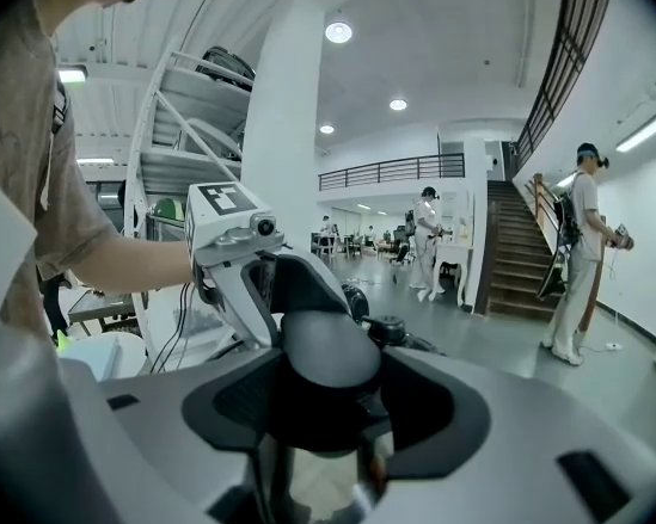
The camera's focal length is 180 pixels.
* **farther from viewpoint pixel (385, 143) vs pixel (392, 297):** pixel (385, 143)
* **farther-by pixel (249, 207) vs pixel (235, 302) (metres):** 0.06
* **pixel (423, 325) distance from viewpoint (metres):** 1.63
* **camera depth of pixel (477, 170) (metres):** 1.62
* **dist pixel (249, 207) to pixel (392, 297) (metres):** 2.49
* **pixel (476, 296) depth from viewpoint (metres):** 1.70
